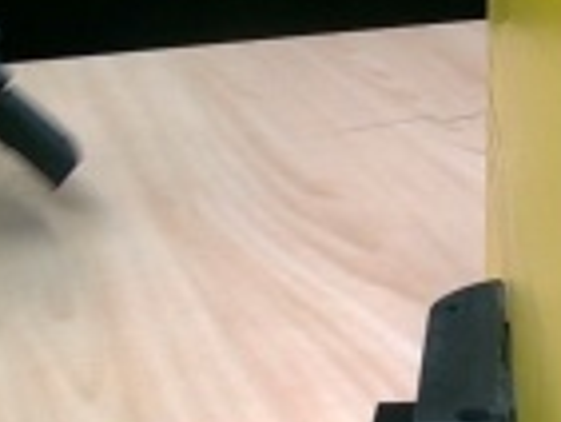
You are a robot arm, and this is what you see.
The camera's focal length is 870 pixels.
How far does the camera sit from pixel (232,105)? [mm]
515 mm

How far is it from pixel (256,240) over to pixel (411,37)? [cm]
29.0 cm

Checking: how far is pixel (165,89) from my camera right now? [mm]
536 mm

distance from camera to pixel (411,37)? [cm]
62.5 cm

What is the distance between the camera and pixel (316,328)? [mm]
335 mm

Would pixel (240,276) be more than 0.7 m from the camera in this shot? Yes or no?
no

